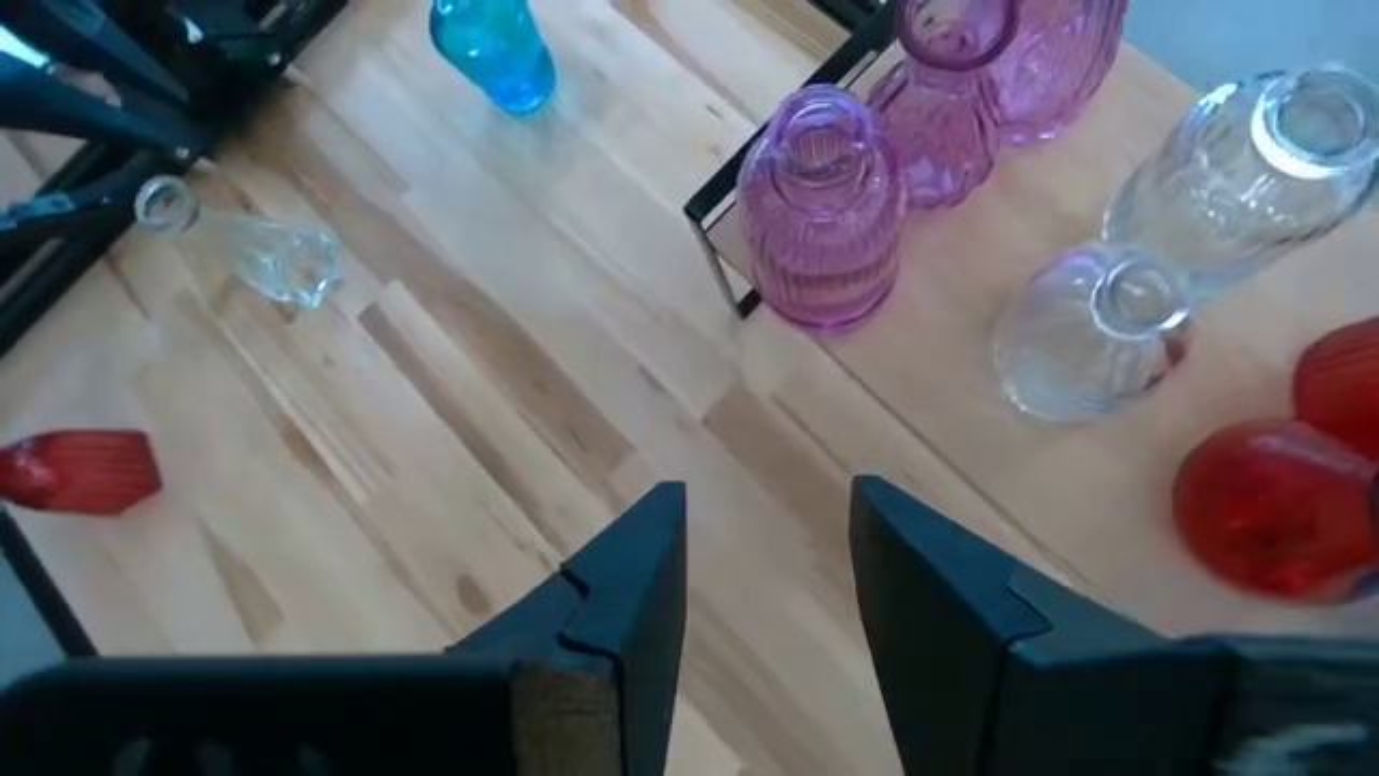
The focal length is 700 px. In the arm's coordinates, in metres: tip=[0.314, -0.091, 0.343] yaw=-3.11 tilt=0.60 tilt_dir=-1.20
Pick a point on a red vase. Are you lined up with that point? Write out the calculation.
Red vase: pixel (1276, 483)
Where the gripper would land, going straight down: (841, 524)
Offset right in the image ~ 0.154 m
Offset up in the image ~ 0.012 m
Image right, in the arm's axes = (cos(yaw), sin(yaw)) = (cos(-3.11), sin(-3.11)) = (-1.000, -0.032)
Image up, in the arm's axes = (-sin(yaw), cos(yaw)) = (0.032, -1.000)
Move = offset right * image right + offset up * image up = 0.154 * (-1.000, -0.032) + 0.012 * (0.032, -1.000) = (-0.154, -0.017) m
Target = tip + move = (0.314, -0.091) + (-0.154, -0.017) = (0.160, -0.108) m
Length of the move = sqrt((-0.154)**2 + (-0.017)**2) = 0.155 m
Lined up (within 0.02 m)? 0.155 >= 0.02, so no
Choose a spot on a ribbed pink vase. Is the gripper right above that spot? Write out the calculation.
Ribbed pink vase: pixel (822, 186)
Where the gripper would land, going straight down: (841, 524)
Offset right in the image ~ 0.006 m (measured parallel to the ground, though from here the point appears left of the landing spot)
Offset up in the image ~ 0.099 m
Image right, in the arm's axes = (cos(yaw), sin(yaw)) = (cos(-3.11), sin(-3.11)) = (-1.000, -0.032)
Image up, in the arm's axes = (-sin(yaw), cos(yaw)) = (0.032, -1.000)
Move = offset right * image right + offset up * image up = 0.006 * (-1.000, -0.032) + 0.099 * (0.032, -1.000) = (-0.003, -0.099) m
Target = tip + move = (0.314, -0.091) + (-0.003, -0.099) = (0.311, -0.190) m
Length of the move = sqrt((-0.003)**2 + (-0.099)**2) = 0.099 m
Lined up (within 0.02 m)? 0.099 >= 0.02, so no
